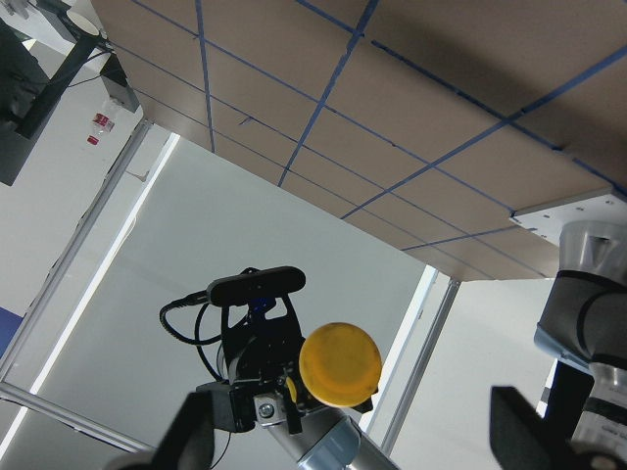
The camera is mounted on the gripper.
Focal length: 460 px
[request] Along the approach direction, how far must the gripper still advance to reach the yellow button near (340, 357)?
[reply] 5.4cm
